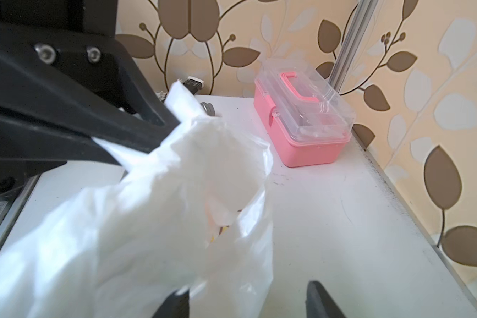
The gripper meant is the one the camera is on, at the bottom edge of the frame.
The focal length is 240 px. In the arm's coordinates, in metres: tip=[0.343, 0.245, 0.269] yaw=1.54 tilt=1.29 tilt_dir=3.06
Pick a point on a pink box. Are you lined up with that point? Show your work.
Pink box: at (304, 114)
Spot straight below the gripper: below the image
Gap right in the image ≈ 0.144 m
Gap up in the image ≈ 0.391 m
Image right, in the arm's axes = (cos(yaw), sin(yaw)) = (cos(1.54), sin(1.54)) = (0.031, 1.000)
Image up, in the arm's axes = (-sin(yaw), cos(yaw)) = (-1.000, 0.031)
Move = gap right * image right + gap up * image up = 0.144 * (0.031, 1.000) + 0.391 * (-1.000, 0.031) = (-0.387, 0.156) m
Goal = tip + move = (0.343, 0.245) + (-0.387, 0.156) = (-0.044, 0.401) m
Length of the move = sqrt((-0.387)^2 + 0.156^2) = 0.417 m
Lined up (within 0.02 m)? 0.417 >= 0.02, so no
